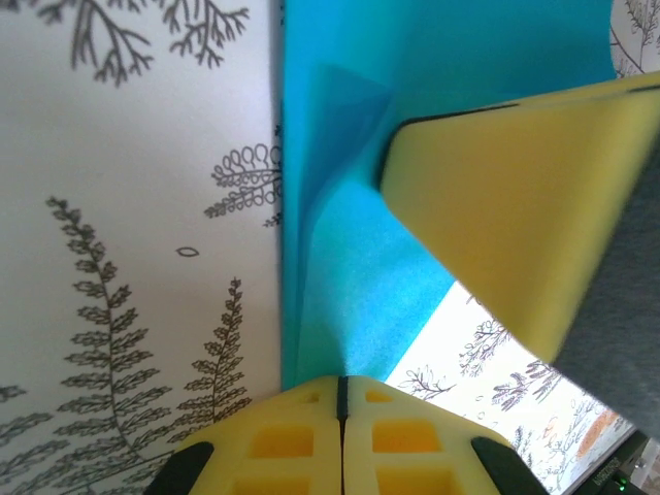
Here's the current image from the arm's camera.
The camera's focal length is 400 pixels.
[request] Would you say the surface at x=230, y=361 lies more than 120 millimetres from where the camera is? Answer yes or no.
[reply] no
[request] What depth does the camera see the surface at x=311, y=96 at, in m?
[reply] 0.063 metres
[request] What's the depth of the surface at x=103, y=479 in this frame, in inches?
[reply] 2.6 inches
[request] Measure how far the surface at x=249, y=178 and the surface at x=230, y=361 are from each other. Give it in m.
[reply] 0.034 metres
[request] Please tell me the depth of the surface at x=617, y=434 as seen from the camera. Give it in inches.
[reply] 13.7 inches
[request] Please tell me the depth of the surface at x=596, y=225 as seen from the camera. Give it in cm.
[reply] 4.7 centimetres
